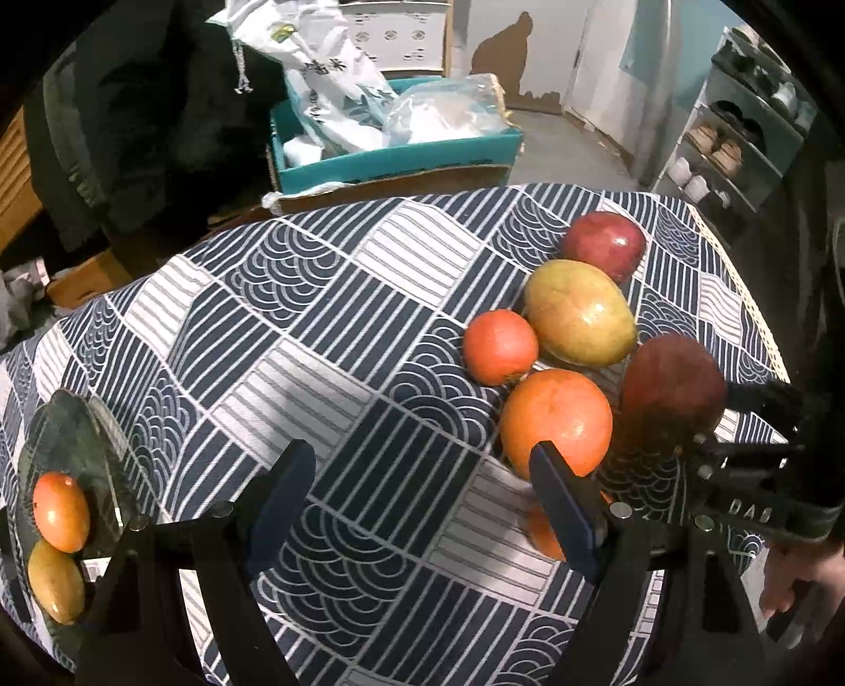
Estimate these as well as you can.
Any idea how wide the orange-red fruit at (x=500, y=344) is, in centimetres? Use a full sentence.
Width-wise, the orange-red fruit at (x=500, y=344) comes in at 4.5 cm.
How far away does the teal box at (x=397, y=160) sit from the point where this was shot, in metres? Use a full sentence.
From the viewpoint of this photo, the teal box at (x=397, y=160) is 0.360 m away.
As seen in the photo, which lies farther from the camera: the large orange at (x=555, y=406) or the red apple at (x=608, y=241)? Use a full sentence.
When the large orange at (x=555, y=406) and the red apple at (x=608, y=241) are compared by camera distance, the farther is the red apple.
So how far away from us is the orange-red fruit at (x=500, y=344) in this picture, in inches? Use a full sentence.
The distance from the camera to the orange-red fruit at (x=500, y=344) is 7.0 in.
